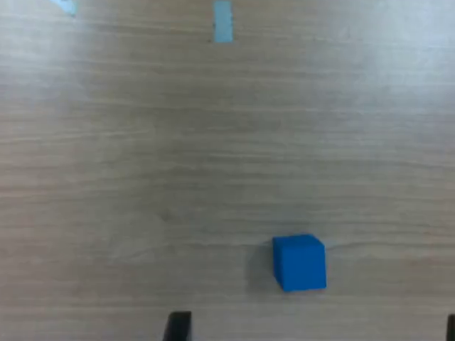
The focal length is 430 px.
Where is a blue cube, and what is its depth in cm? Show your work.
Position in the image: (299, 255)
Edges: (297, 235), (301, 290)
Size in pixels = sqrt((301 - 297)^2 + (290 - 235)^2) = 55 px
Actual size: about 3.4 cm
Depth = focal length * actual size / size in pixels = 430 * 3.4 / 55 = 26.6 cm
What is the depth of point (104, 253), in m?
0.26
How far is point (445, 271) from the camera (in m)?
0.29
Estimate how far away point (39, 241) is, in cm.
25.2
